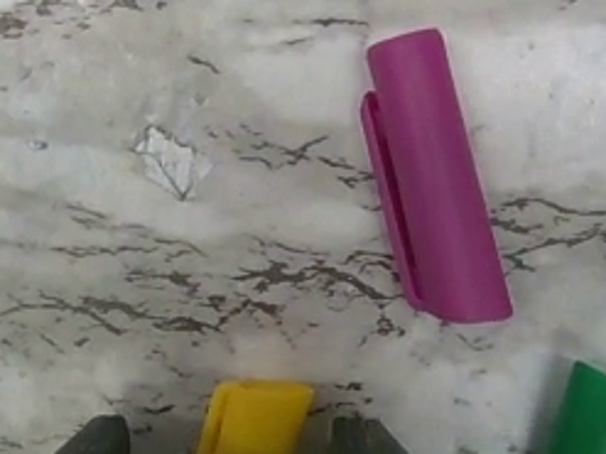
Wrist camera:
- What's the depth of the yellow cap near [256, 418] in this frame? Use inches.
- Roughly 5.6 in.
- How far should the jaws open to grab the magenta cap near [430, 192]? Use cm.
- Roughly 1.4 cm.
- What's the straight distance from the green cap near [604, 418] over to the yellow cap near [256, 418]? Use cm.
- Roughly 5.0 cm.
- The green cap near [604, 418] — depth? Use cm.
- Roughly 13.8 cm.
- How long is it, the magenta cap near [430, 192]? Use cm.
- Roughly 4.0 cm.
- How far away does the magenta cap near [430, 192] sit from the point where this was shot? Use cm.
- Roughly 13.4 cm.
